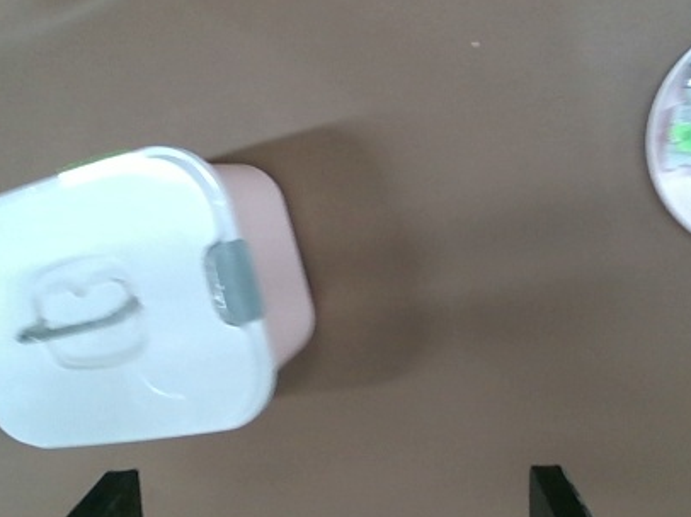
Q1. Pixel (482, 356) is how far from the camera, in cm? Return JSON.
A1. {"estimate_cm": 60.4}

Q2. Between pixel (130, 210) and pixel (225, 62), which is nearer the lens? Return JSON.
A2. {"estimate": "pixel (130, 210)"}

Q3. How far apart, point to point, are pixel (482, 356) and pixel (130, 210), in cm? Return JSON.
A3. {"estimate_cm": 33.3}

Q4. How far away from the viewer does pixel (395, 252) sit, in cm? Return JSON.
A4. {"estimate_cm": 61.9}

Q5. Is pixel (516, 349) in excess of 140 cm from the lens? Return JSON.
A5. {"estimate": false}

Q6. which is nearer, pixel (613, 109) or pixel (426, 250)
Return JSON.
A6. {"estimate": "pixel (613, 109)"}

